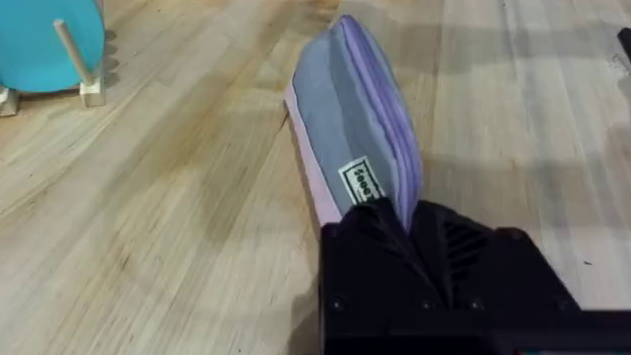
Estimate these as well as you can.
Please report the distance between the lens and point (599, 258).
0.279 meters.
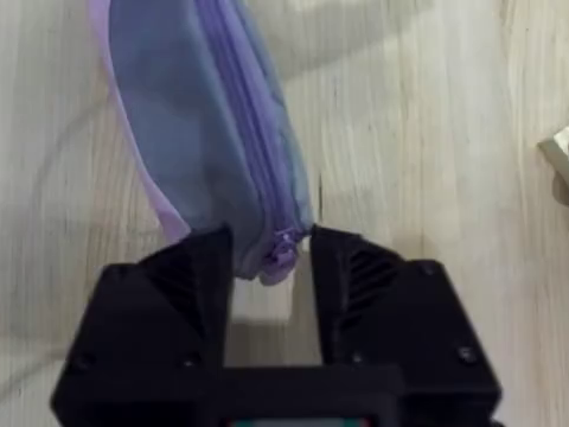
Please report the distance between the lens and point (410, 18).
0.302 meters.
